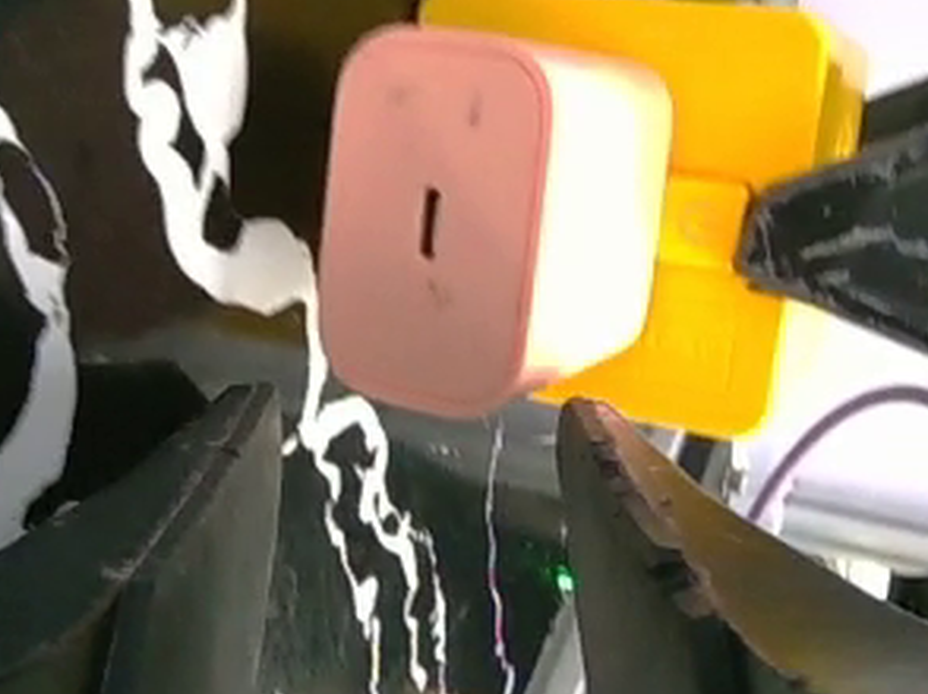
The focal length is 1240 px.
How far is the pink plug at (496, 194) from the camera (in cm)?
13.3
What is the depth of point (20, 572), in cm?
9.0
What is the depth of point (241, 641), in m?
0.132
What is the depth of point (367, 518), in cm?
19.6
